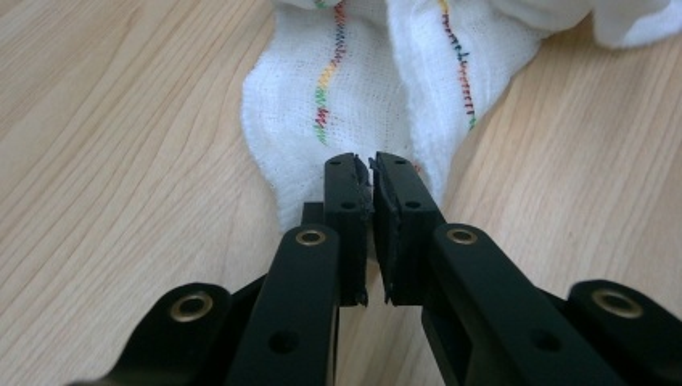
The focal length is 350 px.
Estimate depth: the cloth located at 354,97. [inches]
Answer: Along the camera's viewing axis, the cloth located at 354,97 is 4.8 in out.
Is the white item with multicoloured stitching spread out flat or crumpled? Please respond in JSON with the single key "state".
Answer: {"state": "crumpled"}
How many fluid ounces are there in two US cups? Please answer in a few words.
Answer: 16 US fluid ounces
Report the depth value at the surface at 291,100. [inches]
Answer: From where the picture was taken, the surface at 291,100 is about 4.8 in away.
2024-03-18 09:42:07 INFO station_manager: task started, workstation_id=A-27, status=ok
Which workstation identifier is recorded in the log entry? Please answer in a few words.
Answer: A-27
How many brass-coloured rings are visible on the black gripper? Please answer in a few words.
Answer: Four brass-coloured rings
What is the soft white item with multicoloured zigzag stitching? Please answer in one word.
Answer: Cloth
